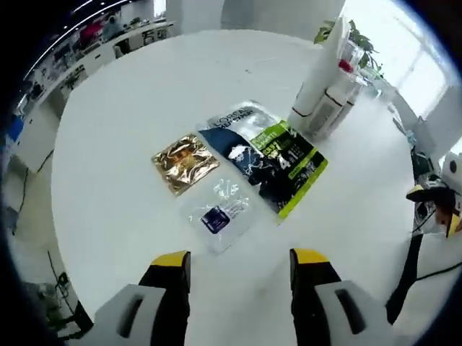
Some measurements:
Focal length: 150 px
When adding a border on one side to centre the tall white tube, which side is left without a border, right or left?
Left
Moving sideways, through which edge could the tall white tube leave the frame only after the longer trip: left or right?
Left
